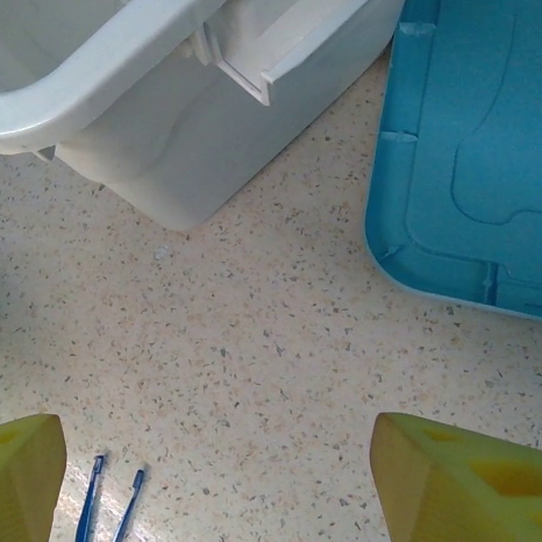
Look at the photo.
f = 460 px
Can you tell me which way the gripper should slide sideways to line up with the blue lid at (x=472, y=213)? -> Right.
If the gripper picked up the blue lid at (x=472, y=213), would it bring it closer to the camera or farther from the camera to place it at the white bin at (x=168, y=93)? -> Closer.
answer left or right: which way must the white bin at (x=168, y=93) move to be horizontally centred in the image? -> Right.
